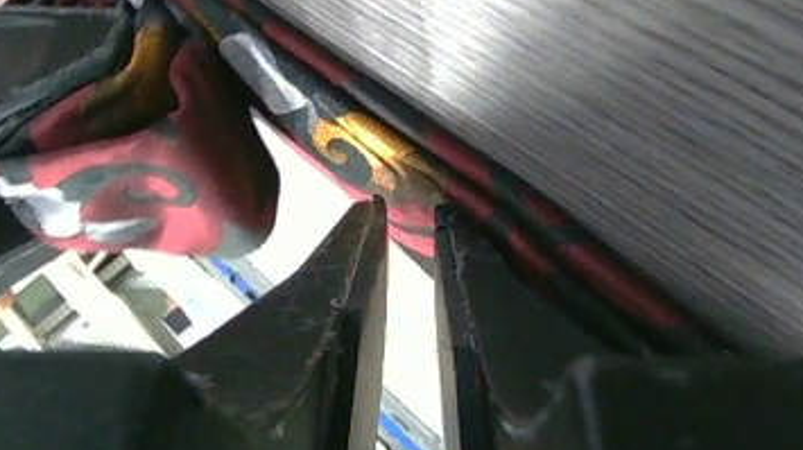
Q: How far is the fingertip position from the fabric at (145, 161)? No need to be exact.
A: 4 cm.
